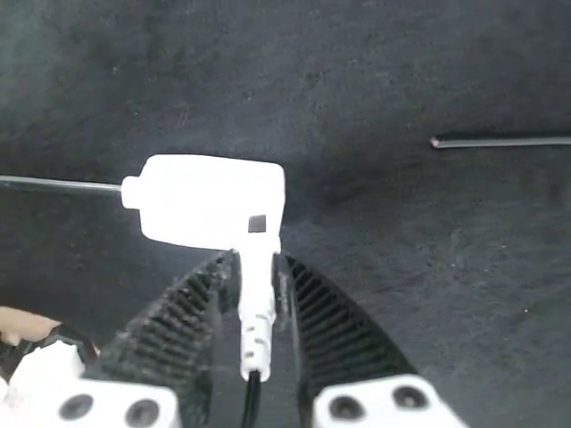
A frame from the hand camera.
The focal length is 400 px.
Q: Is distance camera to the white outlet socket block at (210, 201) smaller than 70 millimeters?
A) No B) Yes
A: A
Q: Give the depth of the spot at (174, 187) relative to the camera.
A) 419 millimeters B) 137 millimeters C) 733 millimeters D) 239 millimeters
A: B
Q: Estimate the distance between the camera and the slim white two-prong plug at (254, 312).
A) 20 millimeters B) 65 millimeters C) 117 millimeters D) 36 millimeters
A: C
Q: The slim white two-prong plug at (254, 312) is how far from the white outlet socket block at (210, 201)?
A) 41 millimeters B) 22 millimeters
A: A
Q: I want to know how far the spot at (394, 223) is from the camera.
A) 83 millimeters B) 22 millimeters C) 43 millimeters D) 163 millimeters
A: D
